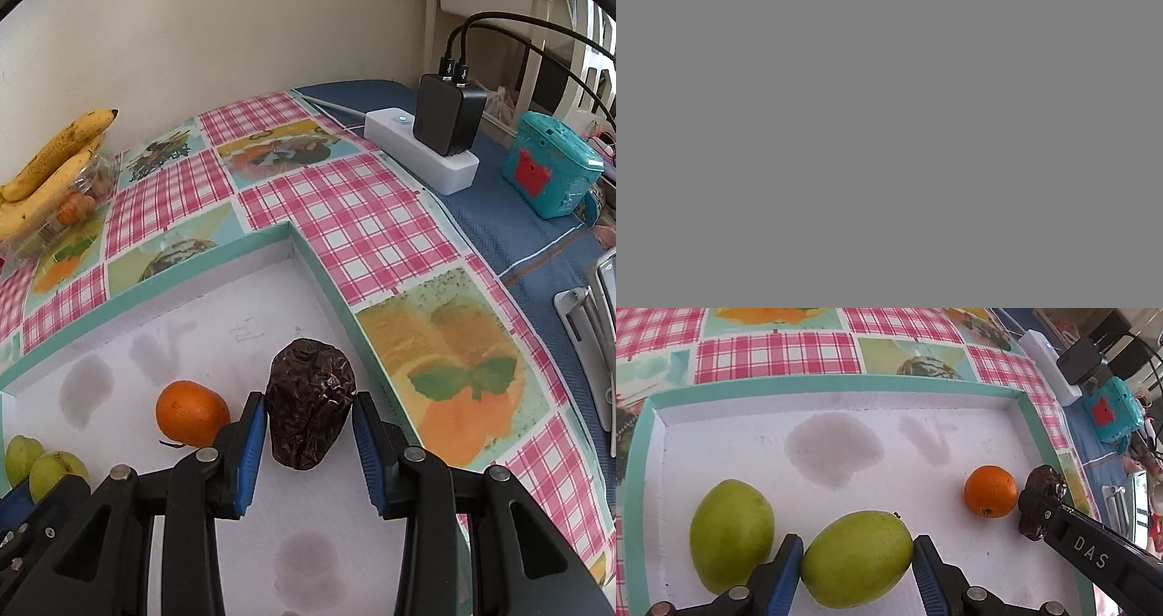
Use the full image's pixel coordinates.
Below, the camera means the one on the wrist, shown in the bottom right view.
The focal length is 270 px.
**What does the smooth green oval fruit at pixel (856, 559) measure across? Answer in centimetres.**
In reality, the smooth green oval fruit at pixel (856, 559) is 4.9cm wide.

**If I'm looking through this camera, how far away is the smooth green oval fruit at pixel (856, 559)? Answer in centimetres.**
The smooth green oval fruit at pixel (856, 559) appears at a camera distance of 9.8cm.

